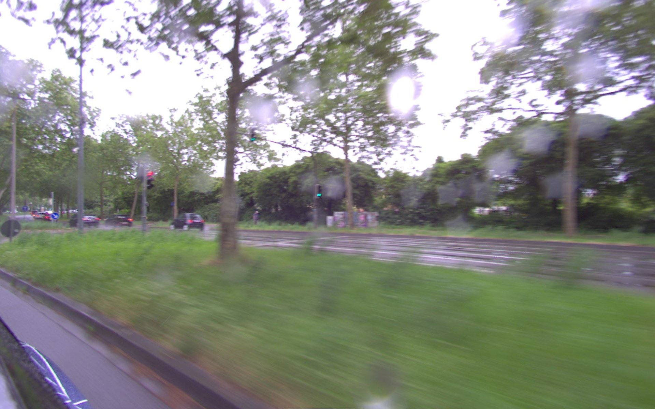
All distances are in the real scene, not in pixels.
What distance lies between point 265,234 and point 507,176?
55.5 feet

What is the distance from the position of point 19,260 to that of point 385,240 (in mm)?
15119

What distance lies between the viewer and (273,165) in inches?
1287

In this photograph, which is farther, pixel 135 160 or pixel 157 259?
pixel 135 160

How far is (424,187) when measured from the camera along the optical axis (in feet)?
83.6

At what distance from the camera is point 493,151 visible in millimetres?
19753

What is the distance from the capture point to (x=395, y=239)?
730 inches

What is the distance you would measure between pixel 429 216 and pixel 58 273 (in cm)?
2300

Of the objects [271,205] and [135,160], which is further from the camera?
[135,160]

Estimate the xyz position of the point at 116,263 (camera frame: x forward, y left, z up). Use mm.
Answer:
(8312, 5031, -1420)

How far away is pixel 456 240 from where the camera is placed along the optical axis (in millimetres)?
16415

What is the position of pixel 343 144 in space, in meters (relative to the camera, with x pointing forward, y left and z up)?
(24.83, -1.53, 4.20)

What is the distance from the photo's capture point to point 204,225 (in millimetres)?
28495

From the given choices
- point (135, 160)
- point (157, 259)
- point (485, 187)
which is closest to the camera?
point (157, 259)

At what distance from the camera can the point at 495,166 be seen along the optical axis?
19.0 meters

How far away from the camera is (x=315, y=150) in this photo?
25.0 m

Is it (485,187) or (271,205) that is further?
(271,205)

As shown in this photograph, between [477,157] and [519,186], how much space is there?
10.6 ft

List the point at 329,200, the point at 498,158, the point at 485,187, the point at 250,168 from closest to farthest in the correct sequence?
the point at 498,158 < the point at 485,187 < the point at 329,200 < the point at 250,168

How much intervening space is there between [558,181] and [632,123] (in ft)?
14.0

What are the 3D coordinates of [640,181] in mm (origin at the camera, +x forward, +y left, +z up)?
(18530, -17331, 1158)

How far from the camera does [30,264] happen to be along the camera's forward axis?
27.1 ft

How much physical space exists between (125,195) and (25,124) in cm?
1709
